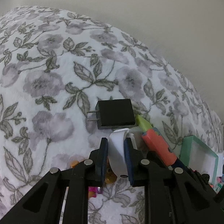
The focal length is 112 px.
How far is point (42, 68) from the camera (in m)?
0.162
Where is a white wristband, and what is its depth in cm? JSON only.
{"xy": [117, 151], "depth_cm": 10.9}
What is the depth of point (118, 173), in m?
0.111
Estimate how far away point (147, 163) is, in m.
0.074
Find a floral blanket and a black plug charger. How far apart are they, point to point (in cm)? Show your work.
Floral blanket: pixel (42, 78), depth ~ 15.8 cm
Black plug charger: pixel (115, 113), depth ~ 15.8 cm
Gap across the image ~ 13.8 cm
Depth gap = 15.8 - 15.8 = 0.0 cm
Distance = sqrt(gap across the image**2 + depth gap**2) = sqrt(13.8**2 + 0.0**2) = 13.8 cm
